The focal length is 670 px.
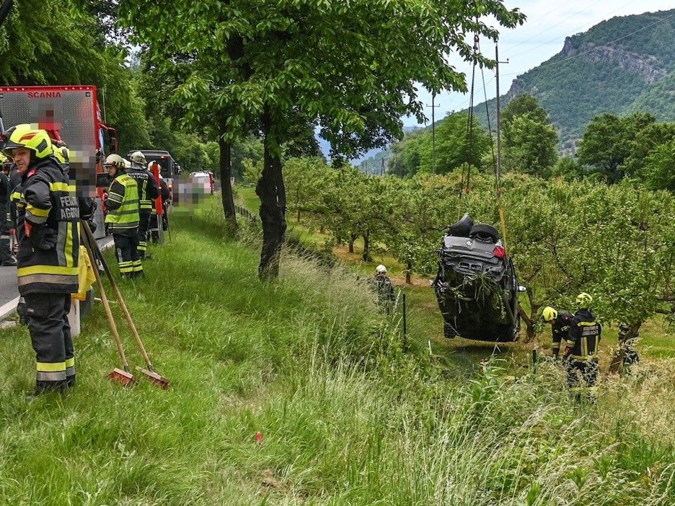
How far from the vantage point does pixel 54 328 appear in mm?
4650

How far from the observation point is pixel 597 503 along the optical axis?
394 centimetres

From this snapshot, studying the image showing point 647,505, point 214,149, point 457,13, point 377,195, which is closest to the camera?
point 647,505

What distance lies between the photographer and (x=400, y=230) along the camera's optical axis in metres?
19.7

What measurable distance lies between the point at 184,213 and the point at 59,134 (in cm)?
285

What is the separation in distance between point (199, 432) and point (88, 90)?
10.6 meters

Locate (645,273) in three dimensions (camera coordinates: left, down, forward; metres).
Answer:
(-4.08, 0.27, 8.70)

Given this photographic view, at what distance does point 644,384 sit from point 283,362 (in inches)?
134

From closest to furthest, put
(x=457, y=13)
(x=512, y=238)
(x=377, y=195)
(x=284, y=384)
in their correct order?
1. (x=284, y=384)
2. (x=457, y=13)
3. (x=512, y=238)
4. (x=377, y=195)

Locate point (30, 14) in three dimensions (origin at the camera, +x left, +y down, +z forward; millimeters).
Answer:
(9772, -7616, 21954)

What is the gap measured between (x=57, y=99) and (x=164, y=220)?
3.43 m

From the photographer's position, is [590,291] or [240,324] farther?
[590,291]

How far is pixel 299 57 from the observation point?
874 centimetres

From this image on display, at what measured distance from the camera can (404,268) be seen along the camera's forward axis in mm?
22334

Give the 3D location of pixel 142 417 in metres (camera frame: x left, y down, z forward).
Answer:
(1.25, 1.05, 4.37)

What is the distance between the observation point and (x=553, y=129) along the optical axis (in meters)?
73.7

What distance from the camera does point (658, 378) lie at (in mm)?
5807

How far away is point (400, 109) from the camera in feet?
33.8

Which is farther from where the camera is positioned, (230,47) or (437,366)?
(230,47)

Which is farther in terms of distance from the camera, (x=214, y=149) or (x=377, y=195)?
(x=214, y=149)

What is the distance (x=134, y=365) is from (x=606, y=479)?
3766 mm

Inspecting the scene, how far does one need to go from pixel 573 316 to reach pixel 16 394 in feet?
22.9

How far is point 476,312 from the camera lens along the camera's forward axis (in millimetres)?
11341
